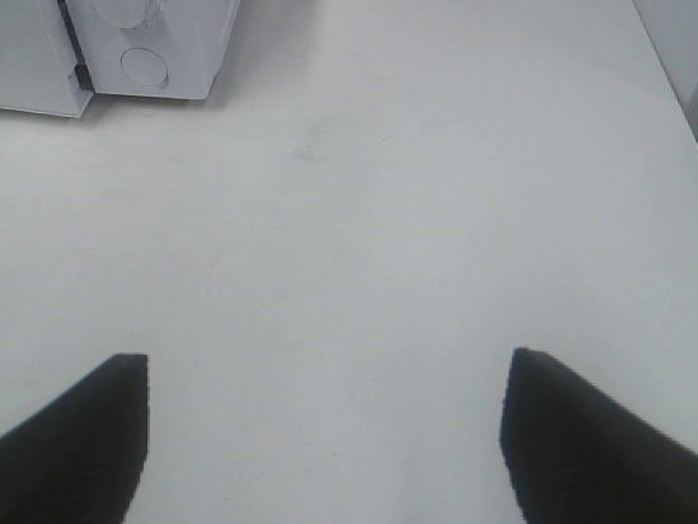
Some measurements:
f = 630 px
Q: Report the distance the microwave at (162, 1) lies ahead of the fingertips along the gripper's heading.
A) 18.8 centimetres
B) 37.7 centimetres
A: B
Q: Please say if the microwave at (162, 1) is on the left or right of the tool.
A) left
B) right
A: A
